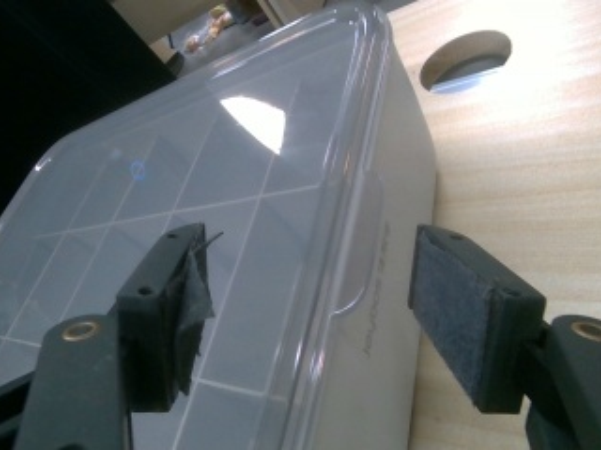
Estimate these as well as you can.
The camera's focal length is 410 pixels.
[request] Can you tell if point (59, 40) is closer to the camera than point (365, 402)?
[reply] no
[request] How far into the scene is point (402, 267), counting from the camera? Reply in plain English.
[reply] Approximately 15.2 cm.
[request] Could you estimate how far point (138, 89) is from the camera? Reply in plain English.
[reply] Approximately 133.4 cm.
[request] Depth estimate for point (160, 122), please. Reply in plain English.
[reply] It's 27.0 cm away.
